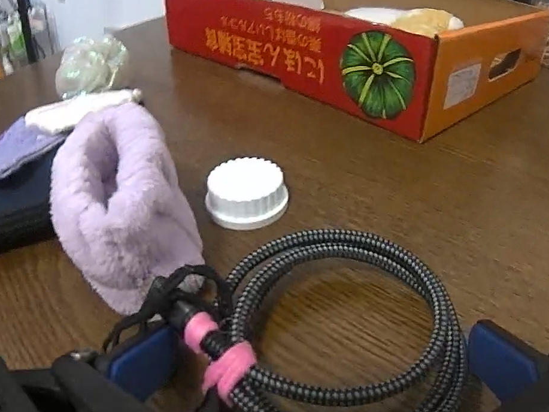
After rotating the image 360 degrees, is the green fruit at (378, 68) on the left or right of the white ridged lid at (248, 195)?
right
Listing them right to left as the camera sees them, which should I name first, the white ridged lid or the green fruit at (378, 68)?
the green fruit
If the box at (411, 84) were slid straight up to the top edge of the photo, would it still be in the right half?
yes
